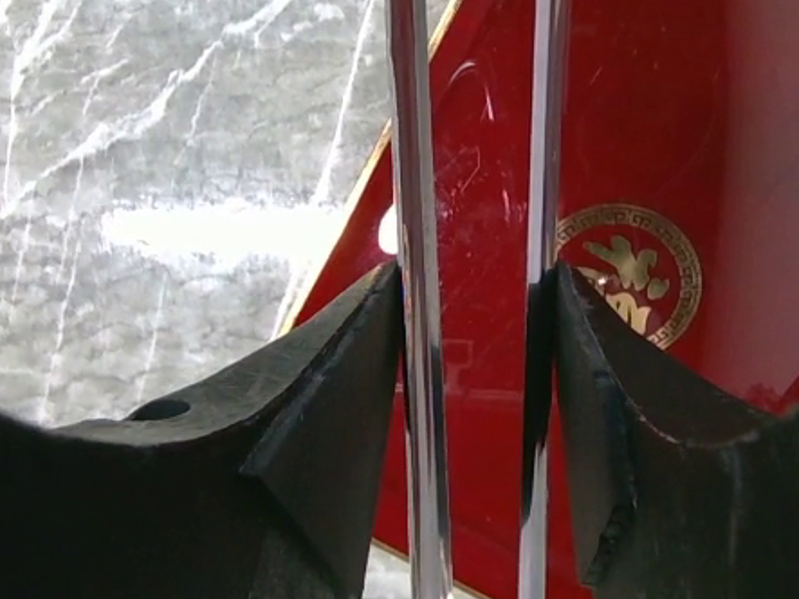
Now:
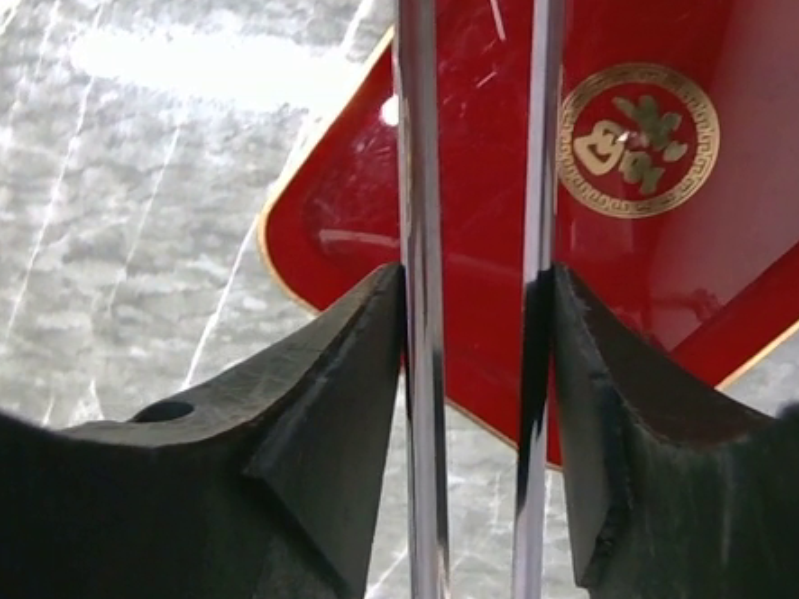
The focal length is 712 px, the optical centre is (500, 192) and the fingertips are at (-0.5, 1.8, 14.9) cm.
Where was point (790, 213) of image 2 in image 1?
[789, 339]
